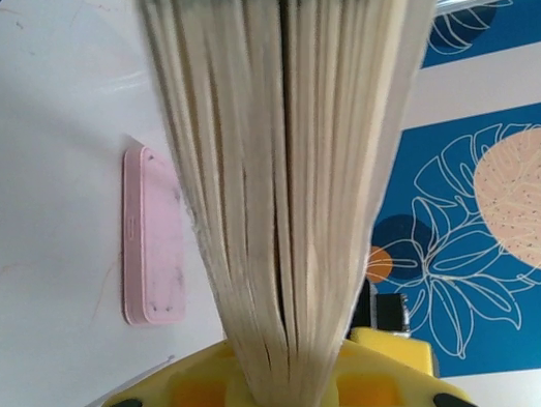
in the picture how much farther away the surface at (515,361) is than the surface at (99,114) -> 6.5 inches
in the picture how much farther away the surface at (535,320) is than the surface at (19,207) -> 11.6 inches
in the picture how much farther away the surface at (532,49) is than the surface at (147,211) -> 9.4 inches
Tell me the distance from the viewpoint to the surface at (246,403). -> 2.5 inches
